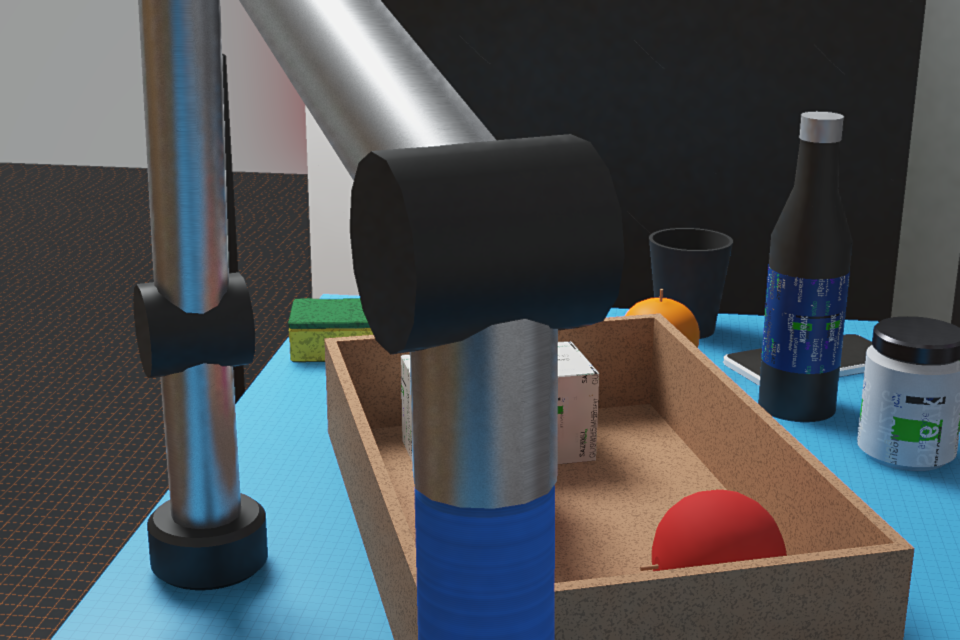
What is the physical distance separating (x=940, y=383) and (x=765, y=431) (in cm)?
15.9

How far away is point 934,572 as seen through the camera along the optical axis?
0.843 m

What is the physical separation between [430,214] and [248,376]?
3318 mm

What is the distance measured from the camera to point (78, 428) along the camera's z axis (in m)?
3.287

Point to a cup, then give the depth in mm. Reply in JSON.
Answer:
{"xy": [691, 271], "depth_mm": 1198}

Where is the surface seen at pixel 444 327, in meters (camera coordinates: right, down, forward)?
(-0.009, 0.002, 0.356)

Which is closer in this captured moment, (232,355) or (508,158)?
(508,158)

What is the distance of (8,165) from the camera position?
5.851 m

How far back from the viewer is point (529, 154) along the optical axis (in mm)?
366

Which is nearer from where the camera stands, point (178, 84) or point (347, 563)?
point (178, 84)

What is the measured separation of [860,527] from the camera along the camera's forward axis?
758mm

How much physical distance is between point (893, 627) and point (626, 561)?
0.174 metres

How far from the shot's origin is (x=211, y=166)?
0.740 metres

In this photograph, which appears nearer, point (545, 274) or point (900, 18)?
point (545, 274)

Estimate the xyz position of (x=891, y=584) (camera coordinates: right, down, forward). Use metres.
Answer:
(0.215, 0.138, 0.722)

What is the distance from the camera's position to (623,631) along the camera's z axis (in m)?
0.692

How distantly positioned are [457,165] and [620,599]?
1.254 feet

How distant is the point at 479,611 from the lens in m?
0.388
